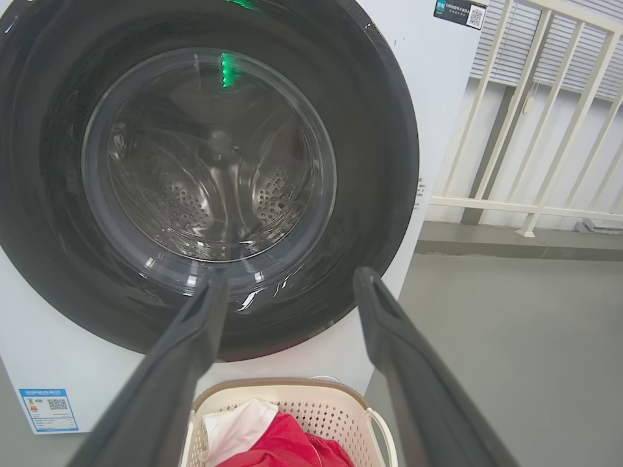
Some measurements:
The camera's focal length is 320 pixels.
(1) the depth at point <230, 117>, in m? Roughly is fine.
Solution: 0.37 meters.
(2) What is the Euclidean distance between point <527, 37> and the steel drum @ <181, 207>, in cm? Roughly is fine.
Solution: 159 centimeters.
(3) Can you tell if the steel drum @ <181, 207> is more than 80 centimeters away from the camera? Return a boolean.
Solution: False
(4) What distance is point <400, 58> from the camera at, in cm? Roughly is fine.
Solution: 37 centimeters.
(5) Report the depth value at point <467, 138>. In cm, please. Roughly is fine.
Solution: 145 centimeters.
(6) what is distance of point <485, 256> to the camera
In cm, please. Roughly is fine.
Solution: 151 centimeters.
